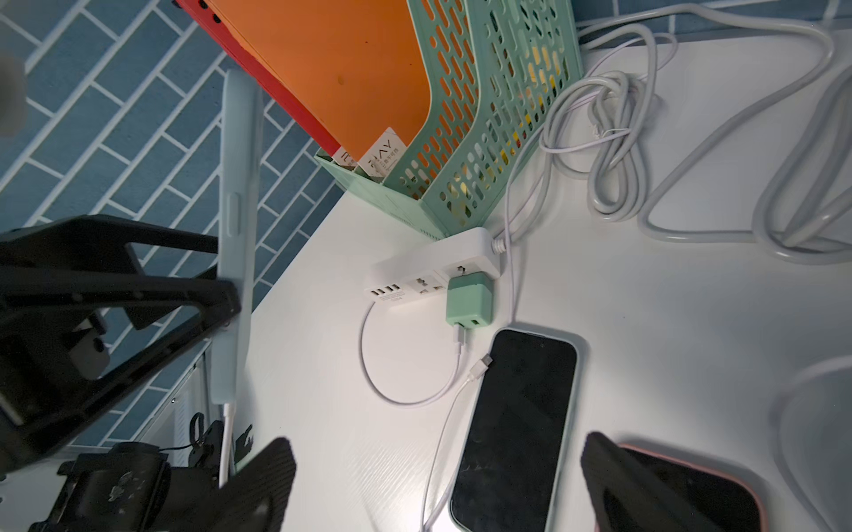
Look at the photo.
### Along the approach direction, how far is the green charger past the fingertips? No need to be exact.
19 centimeters

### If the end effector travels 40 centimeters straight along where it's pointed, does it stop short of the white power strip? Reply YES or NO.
NO

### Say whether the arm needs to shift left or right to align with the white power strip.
left

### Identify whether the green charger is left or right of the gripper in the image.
right

